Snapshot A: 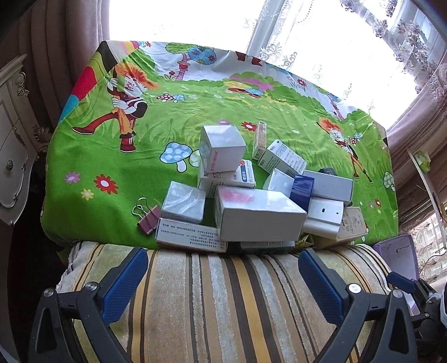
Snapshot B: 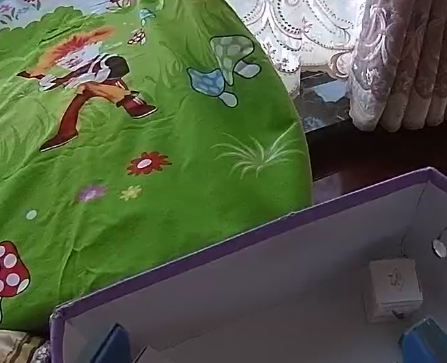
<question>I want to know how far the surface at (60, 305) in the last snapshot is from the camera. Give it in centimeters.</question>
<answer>25.2</answer>
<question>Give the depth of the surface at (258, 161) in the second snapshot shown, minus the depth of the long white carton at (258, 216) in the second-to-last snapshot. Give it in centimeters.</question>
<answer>16.6</answer>
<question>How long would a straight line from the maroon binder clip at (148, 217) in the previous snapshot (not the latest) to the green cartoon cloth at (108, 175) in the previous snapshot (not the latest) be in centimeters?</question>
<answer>9.0</answer>
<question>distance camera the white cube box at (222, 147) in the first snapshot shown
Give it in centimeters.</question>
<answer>18.6</answer>
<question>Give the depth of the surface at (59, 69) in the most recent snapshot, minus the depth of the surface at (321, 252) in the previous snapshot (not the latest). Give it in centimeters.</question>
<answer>29.3</answer>
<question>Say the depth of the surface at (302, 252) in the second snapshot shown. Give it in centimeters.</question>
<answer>30.7</answer>
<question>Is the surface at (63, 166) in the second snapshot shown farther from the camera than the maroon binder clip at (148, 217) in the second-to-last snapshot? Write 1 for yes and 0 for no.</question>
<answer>1</answer>
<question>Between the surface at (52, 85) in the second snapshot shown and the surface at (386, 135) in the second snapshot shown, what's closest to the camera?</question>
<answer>surface at (52, 85) in the second snapshot shown</answer>
